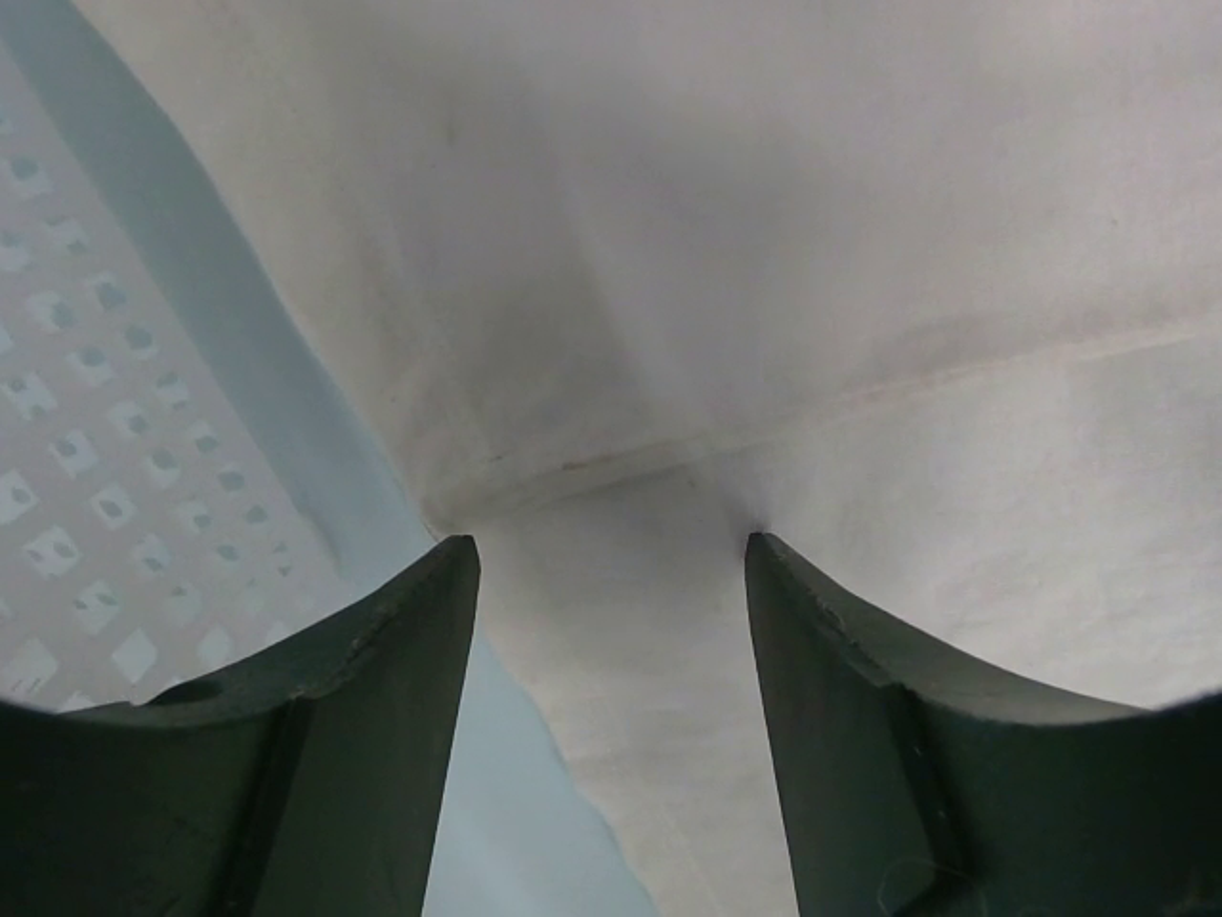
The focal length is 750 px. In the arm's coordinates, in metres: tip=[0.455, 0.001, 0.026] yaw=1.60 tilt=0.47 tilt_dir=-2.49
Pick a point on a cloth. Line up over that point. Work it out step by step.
Cloth: pixel (669, 277)
Where the gripper would land: (620, 529)
Offset right in the image ~ 0.010 m
Offset up in the image ~ 0.055 m
Image right, in the arm's axes = (cos(yaw), sin(yaw)) = (cos(1.60), sin(1.60)) = (-0.029, 1.000)
Image up, in the arm's axes = (-sin(yaw), cos(yaw)) = (-1.000, -0.029)
Move = offset right * image right + offset up * image up = 0.010 * (-0.029, 1.000) + 0.055 * (-1.000, -0.029) = (-0.055, 0.008) m
New position = tip + move = (0.455, 0.001) + (-0.055, 0.008) = (0.400, 0.009) m
Distance to move = sqrt((-0.055)**2 + 0.008**2) = 0.056 m
Lined up before the move (within 0.02 m)? 0.056 >= 0.02, so no
